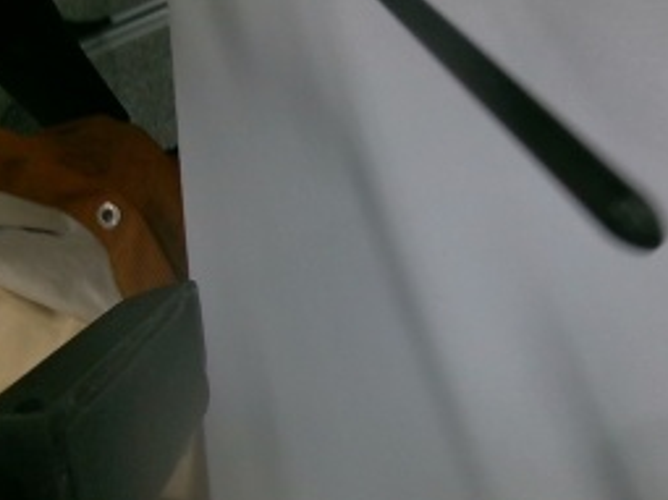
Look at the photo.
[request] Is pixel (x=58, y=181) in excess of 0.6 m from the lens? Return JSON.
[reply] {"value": false}
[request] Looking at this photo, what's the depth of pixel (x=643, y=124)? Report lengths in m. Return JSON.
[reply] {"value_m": 0.184}
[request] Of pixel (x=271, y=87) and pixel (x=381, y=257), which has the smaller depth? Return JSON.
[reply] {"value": "pixel (x=381, y=257)"}
